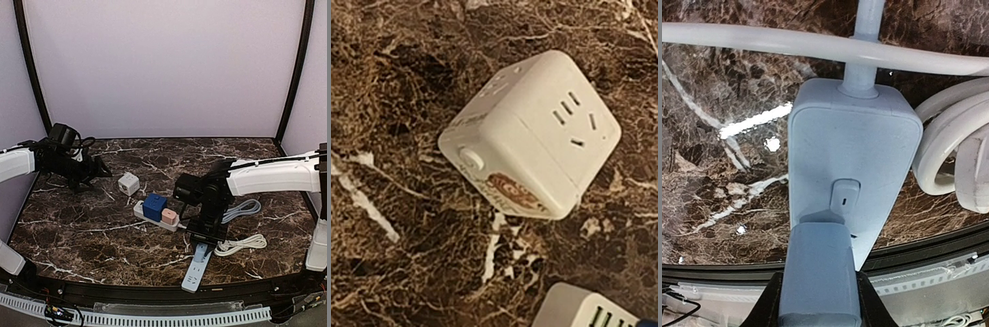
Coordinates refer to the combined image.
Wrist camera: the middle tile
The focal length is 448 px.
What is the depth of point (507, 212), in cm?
22.9
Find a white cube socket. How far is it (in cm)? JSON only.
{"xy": [531, 137], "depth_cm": 18.0}
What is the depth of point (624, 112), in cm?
29.0
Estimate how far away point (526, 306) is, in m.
0.26
